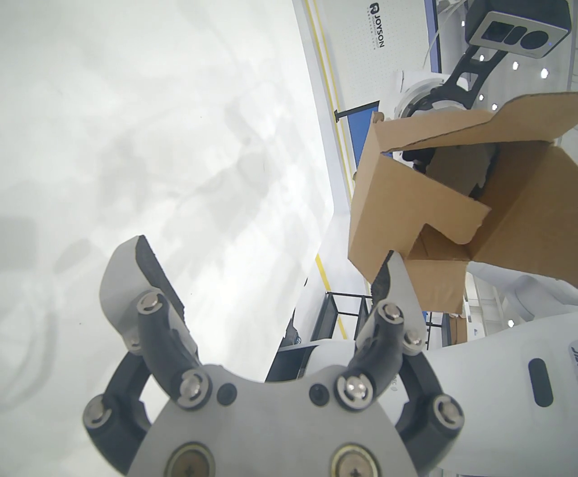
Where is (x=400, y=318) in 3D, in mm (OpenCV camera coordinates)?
(47, 29, 81)

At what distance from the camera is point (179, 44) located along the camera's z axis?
22.7 centimetres

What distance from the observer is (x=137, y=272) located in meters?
0.087

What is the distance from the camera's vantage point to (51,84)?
0.450 ft

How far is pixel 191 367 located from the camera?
67 millimetres

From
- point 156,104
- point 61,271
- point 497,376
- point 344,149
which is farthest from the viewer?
point 344,149

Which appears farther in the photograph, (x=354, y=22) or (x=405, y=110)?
(x=354, y=22)

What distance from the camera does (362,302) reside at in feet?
6.812

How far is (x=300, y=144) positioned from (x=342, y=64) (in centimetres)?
267.2

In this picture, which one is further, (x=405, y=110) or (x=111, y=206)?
(x=405, y=110)

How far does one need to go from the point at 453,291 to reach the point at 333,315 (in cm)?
232.8

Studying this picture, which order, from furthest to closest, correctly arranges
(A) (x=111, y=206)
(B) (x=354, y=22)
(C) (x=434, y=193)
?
(B) (x=354, y=22), (A) (x=111, y=206), (C) (x=434, y=193)

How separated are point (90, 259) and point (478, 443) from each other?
53.8 centimetres

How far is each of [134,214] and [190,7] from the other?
261 mm

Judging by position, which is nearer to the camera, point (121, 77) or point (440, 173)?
point (440, 173)

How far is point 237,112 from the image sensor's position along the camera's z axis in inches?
12.36

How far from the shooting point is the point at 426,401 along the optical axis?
0.066 m

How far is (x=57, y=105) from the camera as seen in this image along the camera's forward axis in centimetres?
14.1

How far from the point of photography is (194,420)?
0.050 meters

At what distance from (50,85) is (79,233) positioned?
4.28 inches

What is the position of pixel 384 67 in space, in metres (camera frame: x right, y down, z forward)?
(1.160, -1.886, 2.208)

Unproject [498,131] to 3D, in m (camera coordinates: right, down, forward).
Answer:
(0.103, -0.051, 0.092)

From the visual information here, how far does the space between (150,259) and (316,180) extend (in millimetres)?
551
